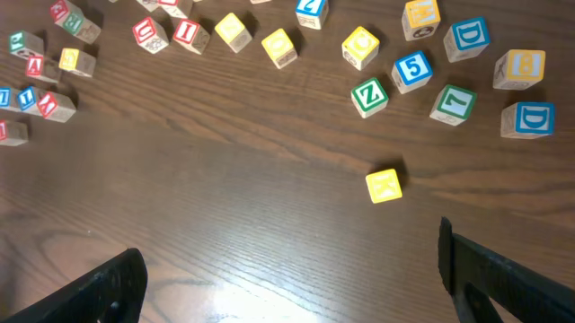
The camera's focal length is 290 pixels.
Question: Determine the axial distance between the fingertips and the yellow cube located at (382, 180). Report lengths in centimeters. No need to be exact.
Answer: 20 cm

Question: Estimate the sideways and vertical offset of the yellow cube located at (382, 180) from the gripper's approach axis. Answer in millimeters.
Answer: right by 100 mm, down by 74 mm

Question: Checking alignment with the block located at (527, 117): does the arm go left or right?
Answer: right

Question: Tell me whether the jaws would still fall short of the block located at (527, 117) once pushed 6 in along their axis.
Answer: yes

